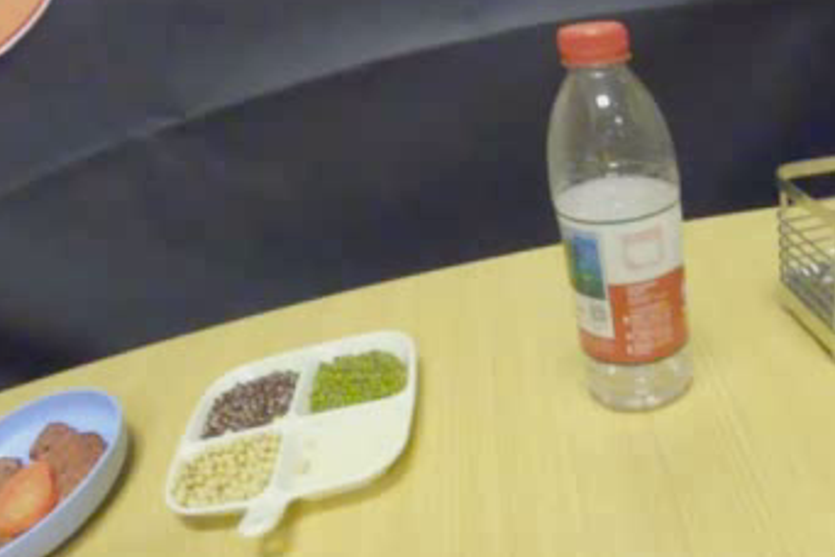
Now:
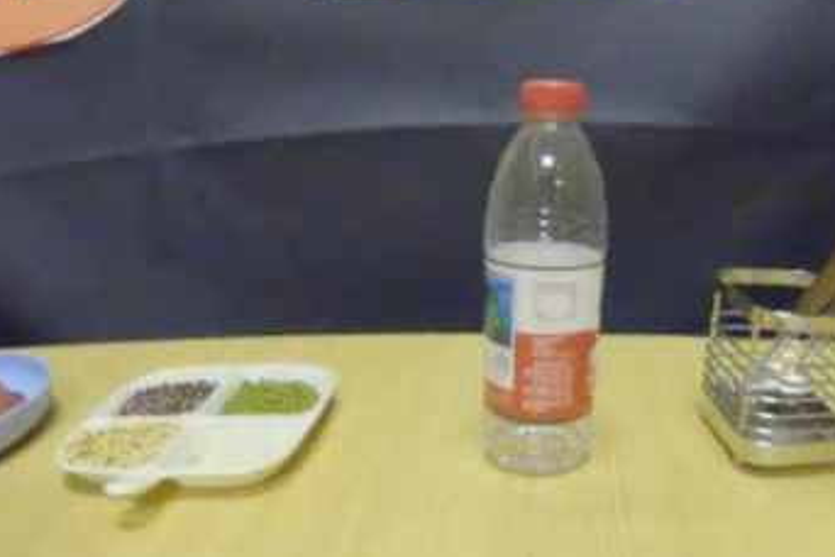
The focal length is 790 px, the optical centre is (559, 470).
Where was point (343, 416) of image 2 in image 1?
[434, 381]
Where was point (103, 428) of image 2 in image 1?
[200, 454]
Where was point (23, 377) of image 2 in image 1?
[91, 414]
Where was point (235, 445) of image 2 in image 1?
[343, 443]
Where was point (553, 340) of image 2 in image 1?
[646, 286]
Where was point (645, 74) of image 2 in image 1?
out of view
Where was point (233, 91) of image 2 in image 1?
[198, 62]
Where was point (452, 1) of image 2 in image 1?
out of view
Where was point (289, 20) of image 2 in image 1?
out of view
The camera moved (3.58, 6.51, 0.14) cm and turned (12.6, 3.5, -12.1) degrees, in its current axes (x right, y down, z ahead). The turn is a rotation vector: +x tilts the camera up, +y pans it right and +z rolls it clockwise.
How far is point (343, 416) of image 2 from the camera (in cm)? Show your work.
Same point in image 1: (434, 381)
Lens distortion: too large to triangulate
Estimated depth ≈ 52.1 cm
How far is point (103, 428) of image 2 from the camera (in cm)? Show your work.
Same point in image 1: (200, 454)
Lens distortion: too large to triangulate
Estimated depth ≈ 45.2 cm
